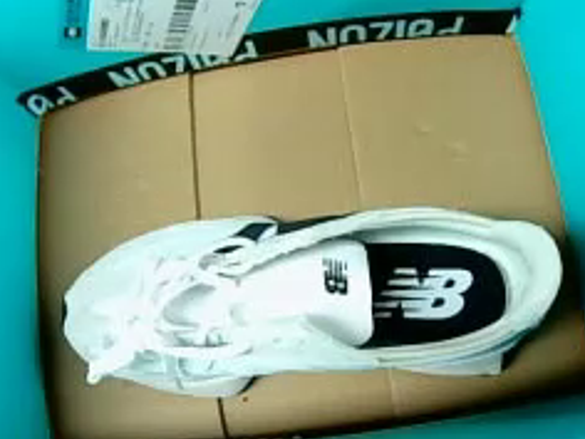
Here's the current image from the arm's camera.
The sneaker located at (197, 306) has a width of seventy-three millimetres.
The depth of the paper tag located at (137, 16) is two hundred seventy-eight millimetres.
